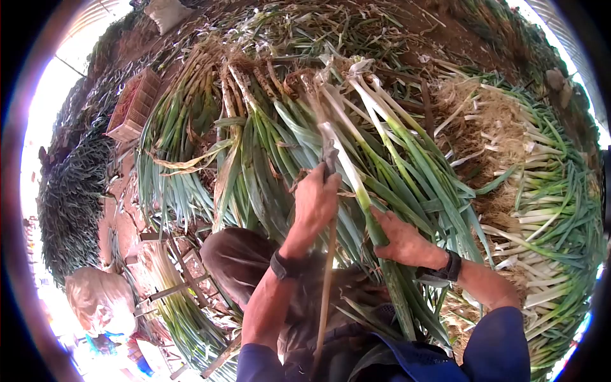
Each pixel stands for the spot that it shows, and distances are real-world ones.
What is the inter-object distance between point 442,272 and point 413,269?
8.5 centimetres

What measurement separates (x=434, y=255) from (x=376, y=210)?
16.1 centimetres

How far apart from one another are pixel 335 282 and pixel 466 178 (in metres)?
0.84

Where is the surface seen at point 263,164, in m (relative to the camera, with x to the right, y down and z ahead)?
(-0.174, -0.093, 0.586)

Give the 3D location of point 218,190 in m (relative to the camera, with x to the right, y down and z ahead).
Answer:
(-0.352, -0.013, 0.618)

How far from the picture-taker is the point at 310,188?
333 mm

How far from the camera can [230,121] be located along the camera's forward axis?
585 mm

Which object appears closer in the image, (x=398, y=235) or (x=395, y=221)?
(x=398, y=235)

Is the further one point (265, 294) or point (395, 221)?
point (395, 221)

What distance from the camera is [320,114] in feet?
1.91

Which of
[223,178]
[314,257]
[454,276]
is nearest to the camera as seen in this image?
[454,276]

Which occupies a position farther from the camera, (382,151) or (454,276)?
(382,151)

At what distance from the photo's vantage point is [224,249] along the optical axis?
0.40m

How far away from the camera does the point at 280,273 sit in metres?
0.29

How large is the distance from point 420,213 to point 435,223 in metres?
0.06

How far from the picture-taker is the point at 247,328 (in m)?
0.27

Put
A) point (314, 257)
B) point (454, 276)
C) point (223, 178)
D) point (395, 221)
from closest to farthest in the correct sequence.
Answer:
point (454, 276)
point (395, 221)
point (314, 257)
point (223, 178)

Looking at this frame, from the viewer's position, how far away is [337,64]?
25.99 inches

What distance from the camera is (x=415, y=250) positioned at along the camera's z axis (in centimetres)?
31.2

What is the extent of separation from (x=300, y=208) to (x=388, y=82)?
742 millimetres

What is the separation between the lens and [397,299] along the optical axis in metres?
0.33

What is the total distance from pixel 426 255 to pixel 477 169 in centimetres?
76.7

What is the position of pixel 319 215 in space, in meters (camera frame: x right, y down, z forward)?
(0.000, 0.035, 0.317)
